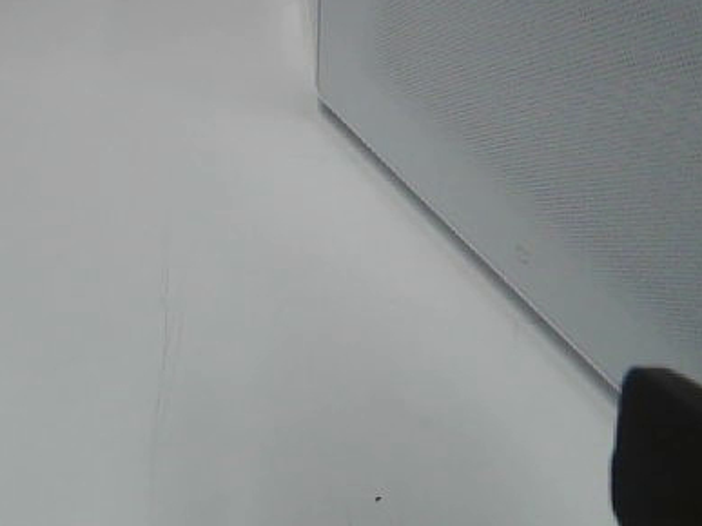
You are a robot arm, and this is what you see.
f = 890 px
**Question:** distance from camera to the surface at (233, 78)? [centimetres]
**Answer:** Around 54.9 centimetres

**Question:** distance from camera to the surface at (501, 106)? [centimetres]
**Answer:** Around 38.9 centimetres

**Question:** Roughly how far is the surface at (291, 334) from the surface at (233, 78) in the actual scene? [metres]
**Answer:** Around 0.198 metres

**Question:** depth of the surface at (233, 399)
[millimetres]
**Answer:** Around 402 millimetres

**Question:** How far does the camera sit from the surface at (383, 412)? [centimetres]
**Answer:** Around 40.1 centimetres

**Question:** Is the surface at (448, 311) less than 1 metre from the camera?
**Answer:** Yep

